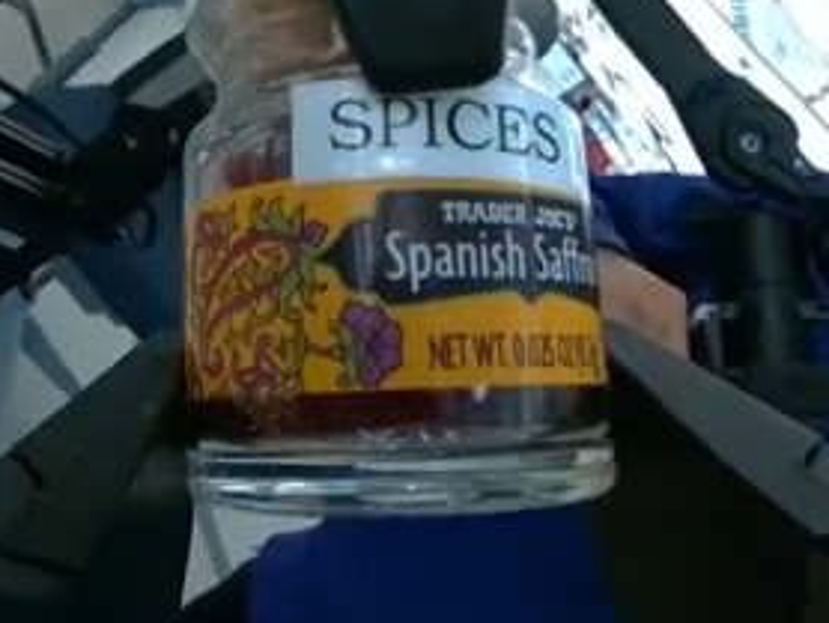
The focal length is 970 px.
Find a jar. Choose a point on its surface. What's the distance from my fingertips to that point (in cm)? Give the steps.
Where the fingertips would meet: pixel (378, 366), depth ≈ 11.0 cm
Jar: pixel (389, 281), depth ≈ 7.9 cm
Ahead = object depth - fingertip depth = 7.9 - 11.0 = -3.1 cm
Right of the fingertips ≈ -0.2 cm
Down from the fingertips ≈ -1.2 cm
Distance = √(ahead² + right² + down²) = √((-3.1)² + (-0.2)² + (-1.2)²) = 3.3 cm
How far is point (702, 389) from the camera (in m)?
0.09
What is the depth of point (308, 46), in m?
0.09
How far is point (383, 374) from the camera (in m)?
0.08
